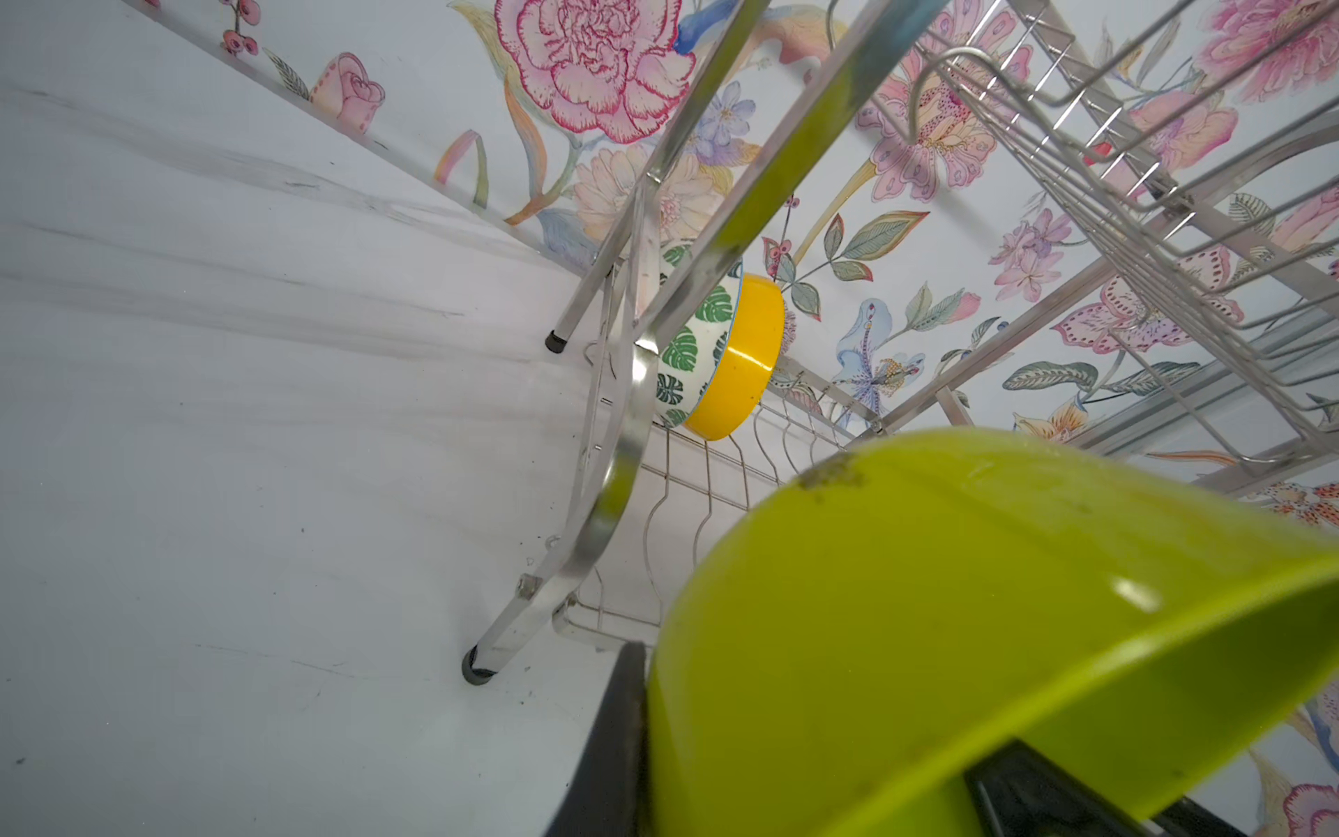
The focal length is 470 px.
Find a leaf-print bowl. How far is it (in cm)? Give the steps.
Pixel: (718, 361)
Edge pixels: (669, 426), (780, 293)
Size in the image = √((780 - 669)² + (426 - 293)²) = 173 px
Physical size ≈ 10.1 cm
Distance from the camera = focal length · physical size / size in the image = 470 · 10.1 / 173 = 27.4 cm
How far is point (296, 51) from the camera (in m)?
0.392
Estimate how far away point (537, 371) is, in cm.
36.0
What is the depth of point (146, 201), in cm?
26.2
